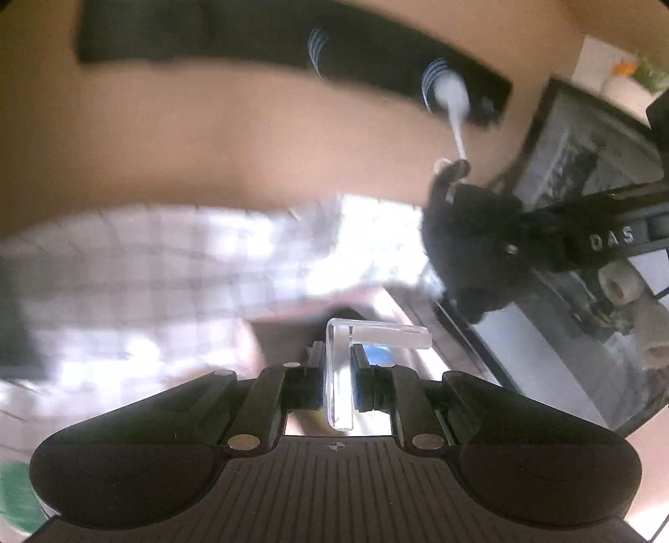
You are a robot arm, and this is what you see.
<question>Tell me the distance between the camera and pixel 405,200.</question>
<answer>39.5 cm</answer>
<question>How far into the scene is pixel 352,97, counting from the camera?</question>
<answer>27.9 cm</answer>
<question>Estimate the extra distance from the camera to pixel 408,95 compared with pixel 169,84.</question>
<answer>9.0 cm</answer>
<question>How far is pixel 408,95 away from pixel 405,200?</question>
<answer>14.2 cm</answer>
<question>How far into the scene is pixel 477,87, counting from the camera?</question>
<answer>30.4 cm</answer>
<question>need distance pixel 477,87 to pixel 352,97</question>
<answer>16.7 cm</answer>
<question>Pixel 538,69 vs pixel 258,410: how much deeper into the scene is the first?</question>
<answer>24.0 cm</answer>
